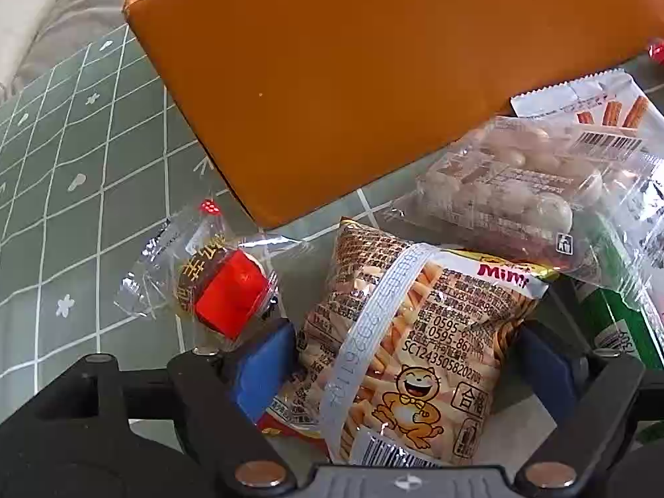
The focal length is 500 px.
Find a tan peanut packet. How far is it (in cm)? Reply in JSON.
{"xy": [406, 337], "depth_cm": 12.3}
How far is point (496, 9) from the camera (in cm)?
17.5
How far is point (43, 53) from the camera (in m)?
0.446
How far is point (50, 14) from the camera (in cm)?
52.7
